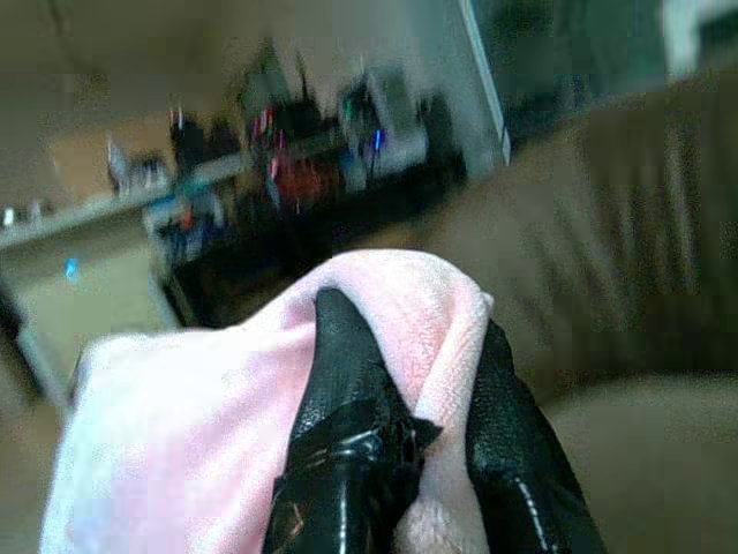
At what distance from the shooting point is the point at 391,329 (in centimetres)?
6.9

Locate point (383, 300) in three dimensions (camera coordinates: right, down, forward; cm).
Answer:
(0.2, 0.4, 7.3)

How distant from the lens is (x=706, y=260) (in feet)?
1.66

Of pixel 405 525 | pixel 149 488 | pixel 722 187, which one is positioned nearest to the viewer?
pixel 405 525

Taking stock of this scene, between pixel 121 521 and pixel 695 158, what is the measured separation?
62.0cm

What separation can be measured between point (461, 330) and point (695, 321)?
0.57 meters

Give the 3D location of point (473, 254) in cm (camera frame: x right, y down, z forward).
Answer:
(13.2, -2.5, 59.3)

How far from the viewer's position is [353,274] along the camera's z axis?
8.7 centimetres

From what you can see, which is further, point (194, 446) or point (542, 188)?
point (542, 188)

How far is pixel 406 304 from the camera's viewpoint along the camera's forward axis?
0.07 m

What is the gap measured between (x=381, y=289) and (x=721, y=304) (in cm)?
57.0

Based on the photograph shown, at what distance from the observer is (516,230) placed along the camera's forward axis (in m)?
0.60

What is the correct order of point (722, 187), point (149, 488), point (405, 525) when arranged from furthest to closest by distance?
point (722, 187)
point (149, 488)
point (405, 525)

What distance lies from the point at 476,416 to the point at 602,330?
0.58 meters

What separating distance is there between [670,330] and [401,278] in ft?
1.91

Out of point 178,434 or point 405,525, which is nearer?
point 405,525

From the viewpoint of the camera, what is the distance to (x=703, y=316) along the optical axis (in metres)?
0.51

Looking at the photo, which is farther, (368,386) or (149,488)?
(149,488)

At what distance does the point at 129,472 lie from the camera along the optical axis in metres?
0.10

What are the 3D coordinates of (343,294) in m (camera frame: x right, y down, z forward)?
(-0.005, 0.004, 0.087)

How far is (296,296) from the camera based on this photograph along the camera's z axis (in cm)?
11.8

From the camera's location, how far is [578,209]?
1.920 ft
